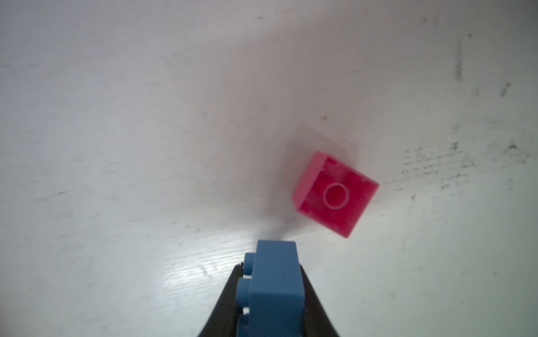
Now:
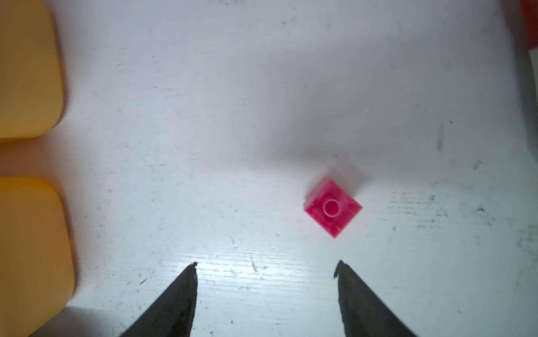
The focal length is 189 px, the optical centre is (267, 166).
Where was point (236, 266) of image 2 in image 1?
hidden
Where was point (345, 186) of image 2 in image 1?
[344, 158]
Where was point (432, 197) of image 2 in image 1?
[455, 145]
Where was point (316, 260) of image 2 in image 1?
[321, 265]
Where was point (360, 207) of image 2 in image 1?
[376, 185]
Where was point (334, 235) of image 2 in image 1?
[345, 234]
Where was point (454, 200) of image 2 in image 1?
[482, 142]
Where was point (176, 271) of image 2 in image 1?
[133, 333]
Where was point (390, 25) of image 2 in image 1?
out of view
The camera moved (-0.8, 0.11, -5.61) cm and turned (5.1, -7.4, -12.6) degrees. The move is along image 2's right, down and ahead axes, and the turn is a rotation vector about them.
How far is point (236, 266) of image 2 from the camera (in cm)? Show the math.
Same point in image 1: hidden, so can't triangulate
Depth by eye ≈ 18.3 cm
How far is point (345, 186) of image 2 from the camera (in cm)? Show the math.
Same point in image 1: (344, 158)
Lens distortion: small
With the camera's turn undone = (344, 158) rotated by (-5.1, 7.4, 12.6) degrees = (372, 196)
Parallax in x = 372 - 345 = 27 px
Pixels from centre = 372 - 267 = 105 px
Depth = (focal length * move right - pixels from centre * move ahead) / parallax = (189 * (-0.8) - 105 * (-5.61)) / 27 = (-151.2 - (-589.05)) / 27 = 437.85 / 27 = 16.2 cm
